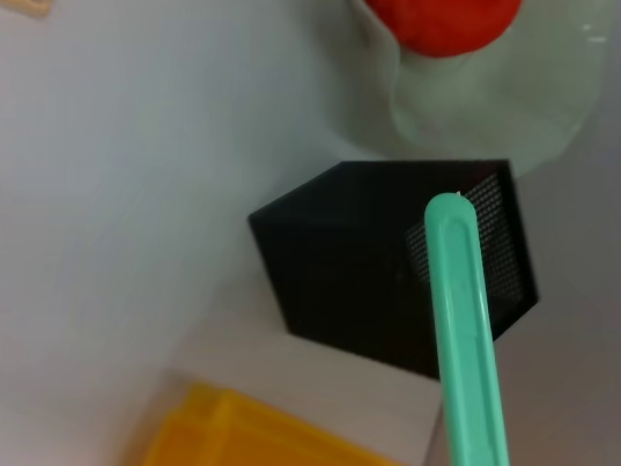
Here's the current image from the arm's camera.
more remote of the spot at pixel (x=504, y=337) and the spot at pixel (x=381, y=237): the spot at pixel (x=504, y=337)
real distance the spot at pixel (x=361, y=338) to the spot at pixel (x=381, y=237): 0.064 m
the spot at pixel (x=405, y=24) / the spot at pixel (x=588, y=73) distance: 0.157 m
line length the spot at pixel (x=551, y=238) to the spot at pixel (x=615, y=43): 0.142 m
